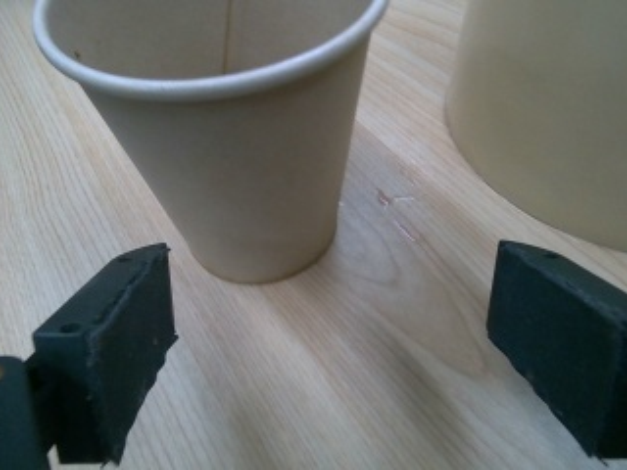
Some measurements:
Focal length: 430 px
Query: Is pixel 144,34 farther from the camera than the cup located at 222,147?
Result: Yes
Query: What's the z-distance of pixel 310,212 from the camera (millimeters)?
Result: ~115mm
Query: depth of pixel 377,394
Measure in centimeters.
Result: ~11.8cm
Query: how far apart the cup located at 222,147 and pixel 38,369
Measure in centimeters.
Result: ~4.8cm
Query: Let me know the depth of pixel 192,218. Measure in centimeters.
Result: ~11.0cm
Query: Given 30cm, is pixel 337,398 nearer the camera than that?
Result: Yes
